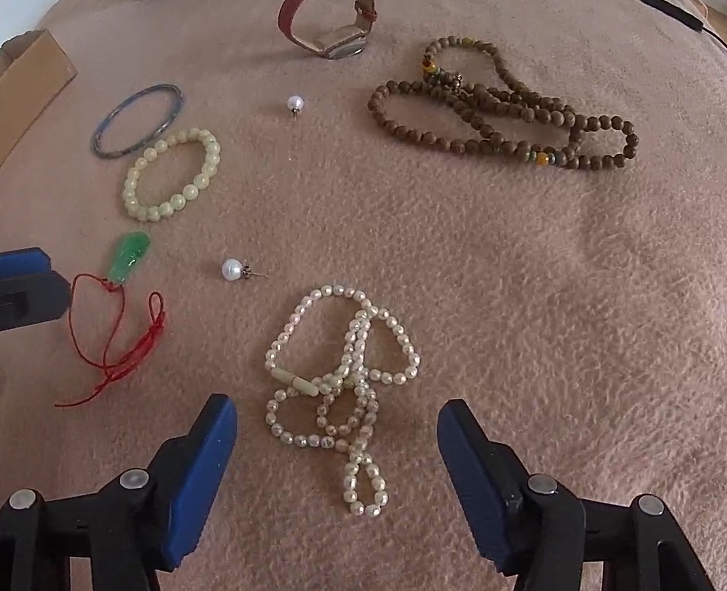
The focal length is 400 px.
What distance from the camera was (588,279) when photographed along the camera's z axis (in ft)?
0.466

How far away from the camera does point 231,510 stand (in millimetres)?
124

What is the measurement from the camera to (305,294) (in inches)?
6.05

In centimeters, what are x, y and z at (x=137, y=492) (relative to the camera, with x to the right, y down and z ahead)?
(-4.6, 4.1, 6.6)

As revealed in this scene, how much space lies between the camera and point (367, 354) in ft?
0.466

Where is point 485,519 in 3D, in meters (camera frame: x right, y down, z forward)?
(0.028, 0.049, 0.075)

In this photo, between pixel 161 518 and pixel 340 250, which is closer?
pixel 161 518

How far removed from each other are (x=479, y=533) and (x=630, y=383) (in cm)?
8.9

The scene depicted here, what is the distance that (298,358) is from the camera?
0.143 m

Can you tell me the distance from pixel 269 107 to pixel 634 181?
19.5 centimetres

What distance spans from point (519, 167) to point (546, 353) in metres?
0.085

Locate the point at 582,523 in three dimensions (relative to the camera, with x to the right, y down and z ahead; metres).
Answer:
(0.044, 0.045, 0.061)

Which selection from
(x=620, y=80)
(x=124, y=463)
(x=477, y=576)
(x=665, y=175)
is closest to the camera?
(x=477, y=576)

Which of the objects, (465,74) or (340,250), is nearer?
(340,250)

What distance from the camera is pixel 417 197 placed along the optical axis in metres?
0.165

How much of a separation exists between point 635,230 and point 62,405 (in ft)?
0.892

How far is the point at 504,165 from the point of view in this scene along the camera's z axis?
16.7 centimetres

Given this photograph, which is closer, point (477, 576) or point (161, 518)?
point (161, 518)

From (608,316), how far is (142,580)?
0.162 m

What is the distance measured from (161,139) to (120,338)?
0.125 m

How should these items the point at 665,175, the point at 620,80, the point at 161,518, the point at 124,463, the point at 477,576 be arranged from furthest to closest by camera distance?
the point at 620,80 > the point at 665,175 > the point at 124,463 > the point at 477,576 > the point at 161,518

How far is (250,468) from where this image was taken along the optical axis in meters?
0.129

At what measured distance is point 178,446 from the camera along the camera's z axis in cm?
8.5
